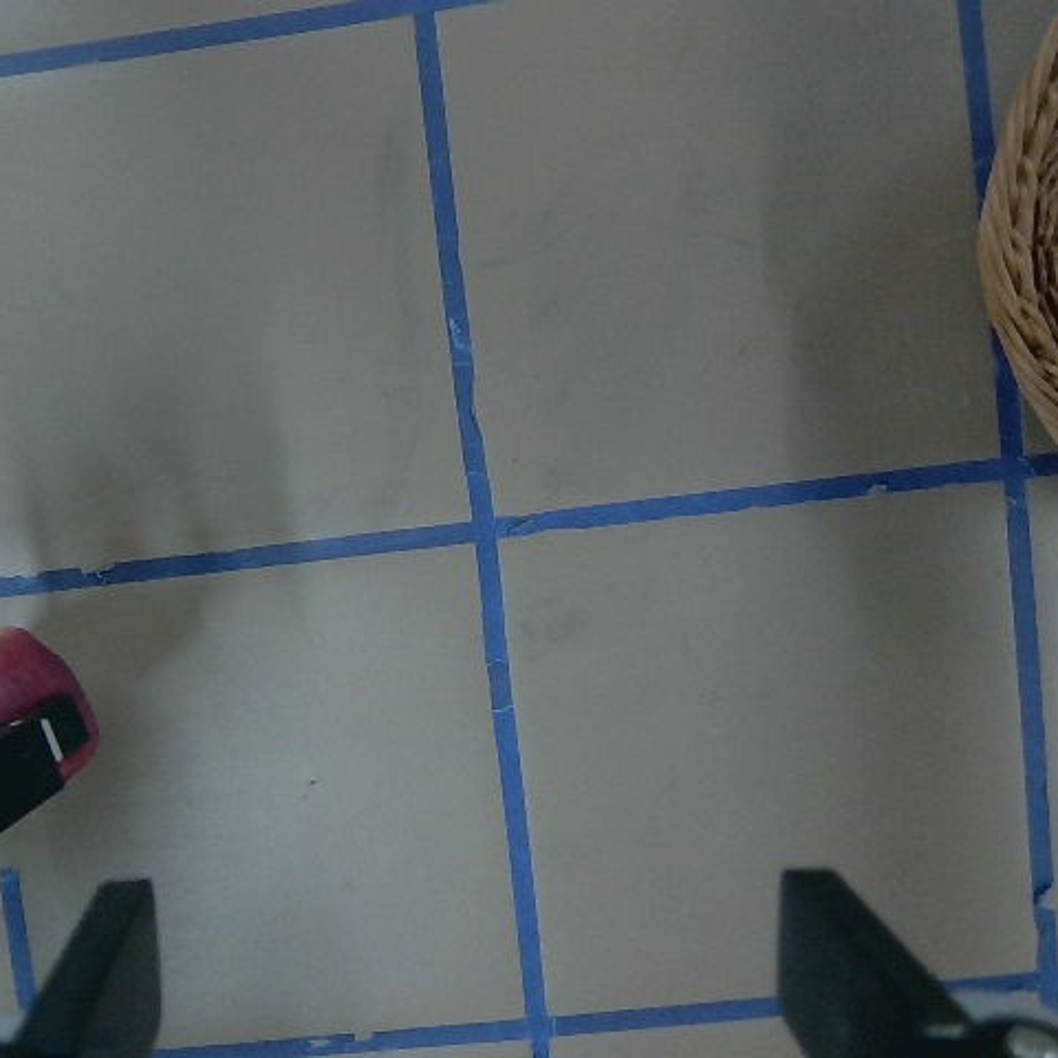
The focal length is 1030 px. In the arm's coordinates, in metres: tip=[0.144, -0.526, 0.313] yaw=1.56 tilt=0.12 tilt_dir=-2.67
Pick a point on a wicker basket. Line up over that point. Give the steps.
Wicker basket: pixel (1021, 186)
Going straight down, the gripper lands at: (453, 650)
Error right in the image ~ 0.215 m
Error up in the image ~ 0.181 m
Image right, in the arm's axes = (cos(yaw), sin(yaw)) = (cos(1.56), sin(1.56)) = (0.011, 1.000)
Image up, in the arm's axes = (-sin(yaw), cos(yaw)) = (-1.000, 0.011)
Move = error right * image right + error up * image up = 0.215 * (0.011, 1.000) + 0.181 * (-1.000, 0.011) = (-0.179, 0.217) m
Target = tip + move = (0.144, -0.526) + (-0.179, 0.217) = (-0.035, -0.309) m
Distance to move = sqrt((-0.179)**2 + 0.217**2) = 0.281 m
Lined up before the move (within 0.02 m)? 0.281 >= 0.02, so no
